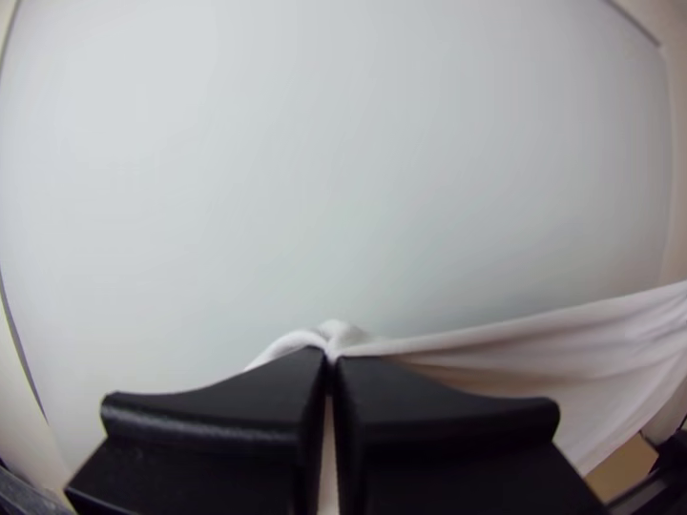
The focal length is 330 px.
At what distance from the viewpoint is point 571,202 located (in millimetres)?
465

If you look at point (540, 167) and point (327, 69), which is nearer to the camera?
point (327, 69)

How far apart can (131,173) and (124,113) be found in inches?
3.91

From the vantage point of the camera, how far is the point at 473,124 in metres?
0.425

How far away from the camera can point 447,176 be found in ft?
1.455

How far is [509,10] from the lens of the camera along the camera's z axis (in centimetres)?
37.8

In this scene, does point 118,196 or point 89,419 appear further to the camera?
point 89,419

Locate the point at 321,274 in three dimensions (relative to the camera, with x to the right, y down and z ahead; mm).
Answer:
(-32, 24, 479)

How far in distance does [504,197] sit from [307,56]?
0.353 meters

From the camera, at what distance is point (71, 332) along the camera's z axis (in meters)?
0.475

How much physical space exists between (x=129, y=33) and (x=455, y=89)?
525mm

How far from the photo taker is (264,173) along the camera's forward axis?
1.432 feet

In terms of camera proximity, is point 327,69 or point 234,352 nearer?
point 327,69

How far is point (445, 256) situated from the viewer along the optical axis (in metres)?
0.476

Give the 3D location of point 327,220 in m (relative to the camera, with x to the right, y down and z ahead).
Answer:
(-0.022, -0.051, 0.458)

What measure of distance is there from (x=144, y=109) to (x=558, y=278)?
0.739 meters

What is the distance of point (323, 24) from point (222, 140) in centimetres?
22.3

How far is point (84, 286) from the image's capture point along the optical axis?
0.457 metres

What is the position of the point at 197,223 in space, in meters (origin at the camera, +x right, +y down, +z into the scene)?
(-0.215, -0.051, 0.453)

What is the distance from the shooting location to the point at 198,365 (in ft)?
1.703

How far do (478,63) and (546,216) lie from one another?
0.873 ft
